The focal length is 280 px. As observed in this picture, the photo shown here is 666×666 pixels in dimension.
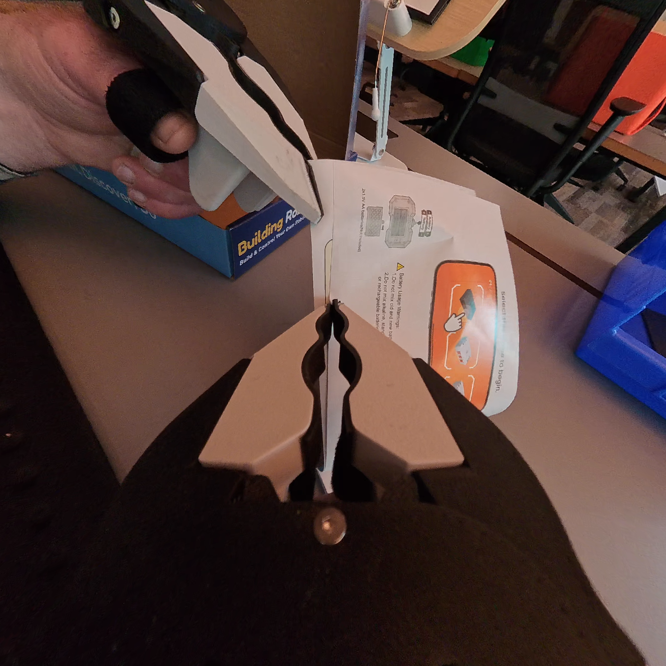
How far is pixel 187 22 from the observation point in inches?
5.11

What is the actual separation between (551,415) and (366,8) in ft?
1.173

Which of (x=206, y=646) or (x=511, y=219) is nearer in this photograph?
(x=206, y=646)

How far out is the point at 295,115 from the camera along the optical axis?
0.147m

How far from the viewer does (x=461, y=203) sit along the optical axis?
0.153 meters

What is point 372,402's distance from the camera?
7.9 cm

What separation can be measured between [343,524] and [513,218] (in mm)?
546

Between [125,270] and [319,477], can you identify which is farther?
[125,270]

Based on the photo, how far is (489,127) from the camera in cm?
121.6

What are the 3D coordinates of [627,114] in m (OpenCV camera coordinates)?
(1.056, -0.781, 1.001)

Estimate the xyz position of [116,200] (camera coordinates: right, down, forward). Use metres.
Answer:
(-0.212, -0.129, 0.273)

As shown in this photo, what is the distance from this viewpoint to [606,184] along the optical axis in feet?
9.647

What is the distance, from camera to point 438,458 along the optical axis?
6.5 cm

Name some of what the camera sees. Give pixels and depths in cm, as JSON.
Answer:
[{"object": "bin", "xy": [627, 342], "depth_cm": 24.5}, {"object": "blue cardboard box", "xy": [230, 245], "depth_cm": 23.0}, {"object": "white printed instruction booklet", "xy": [414, 274], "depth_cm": 15.1}, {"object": "grey tabletop", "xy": [144, 324], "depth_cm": 22.1}]

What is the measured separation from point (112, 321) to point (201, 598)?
237 mm

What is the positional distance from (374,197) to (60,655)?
0.161m

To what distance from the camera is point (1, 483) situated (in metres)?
0.137

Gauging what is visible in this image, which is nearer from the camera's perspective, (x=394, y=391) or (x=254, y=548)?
(x=254, y=548)
